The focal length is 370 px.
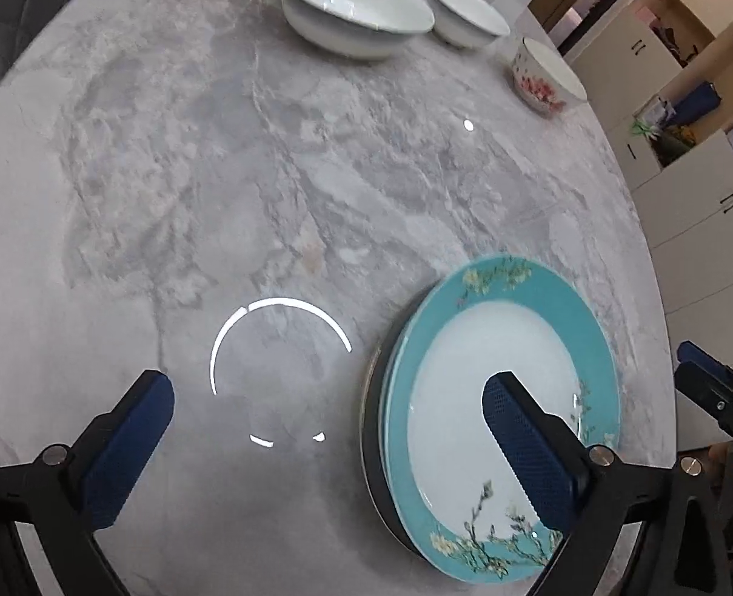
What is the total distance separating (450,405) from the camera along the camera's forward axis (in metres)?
0.25

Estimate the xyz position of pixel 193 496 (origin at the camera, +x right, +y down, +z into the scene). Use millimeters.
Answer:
(-98, 119, 180)

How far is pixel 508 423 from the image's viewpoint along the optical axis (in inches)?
3.80

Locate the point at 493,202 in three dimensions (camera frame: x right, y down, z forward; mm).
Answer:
(127, -92, 347)

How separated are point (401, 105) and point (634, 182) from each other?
8.591 feet

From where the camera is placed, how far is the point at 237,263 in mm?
233

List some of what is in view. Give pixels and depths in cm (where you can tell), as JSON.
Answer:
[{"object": "teal-rimmed plate", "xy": [492, 365]}, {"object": "marble bench", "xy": [194, 170], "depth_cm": 23.7}, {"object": "large white bowl", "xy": [352, 3], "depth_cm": 36.2}, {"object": "flowered bowl", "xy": [542, 73], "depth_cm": 39.5}, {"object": "smaller white bowl", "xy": [467, 13], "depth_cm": 39.5}, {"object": "darker plate", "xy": [370, 425]}]

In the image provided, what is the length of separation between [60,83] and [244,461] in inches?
13.67

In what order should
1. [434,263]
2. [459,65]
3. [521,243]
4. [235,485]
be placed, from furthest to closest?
[459,65]
[521,243]
[434,263]
[235,485]

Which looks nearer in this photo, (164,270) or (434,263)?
(164,270)

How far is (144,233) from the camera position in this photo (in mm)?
212

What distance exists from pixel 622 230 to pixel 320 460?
0.52 metres

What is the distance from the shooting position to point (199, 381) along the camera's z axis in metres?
0.20

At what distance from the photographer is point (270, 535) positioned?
18.9 centimetres

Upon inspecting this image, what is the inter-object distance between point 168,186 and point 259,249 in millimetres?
81

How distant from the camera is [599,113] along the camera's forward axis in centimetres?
237.4

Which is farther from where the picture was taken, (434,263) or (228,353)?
(434,263)

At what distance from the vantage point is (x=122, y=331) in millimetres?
192
